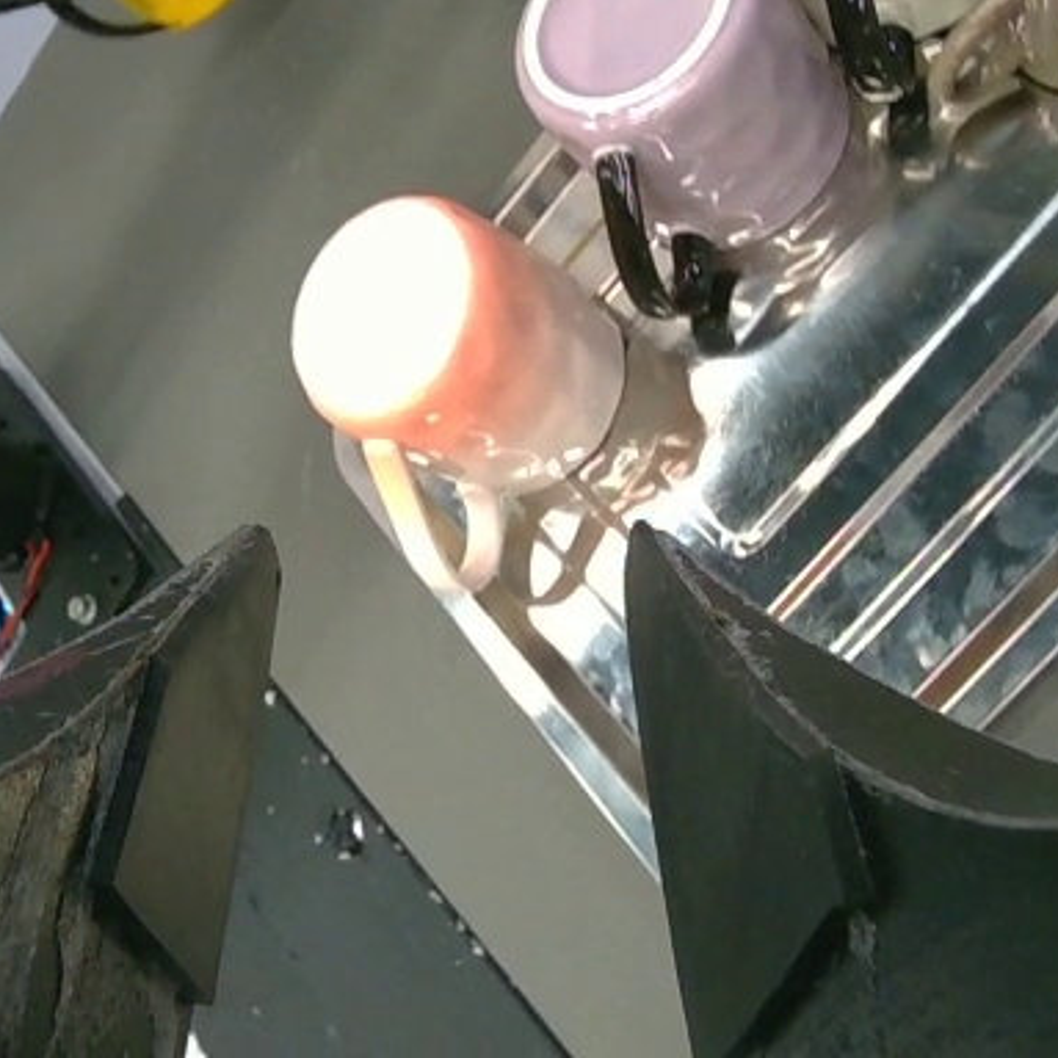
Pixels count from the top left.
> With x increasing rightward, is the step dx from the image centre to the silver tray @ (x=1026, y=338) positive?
Yes.
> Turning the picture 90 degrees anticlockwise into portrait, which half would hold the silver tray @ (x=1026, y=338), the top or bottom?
Top.
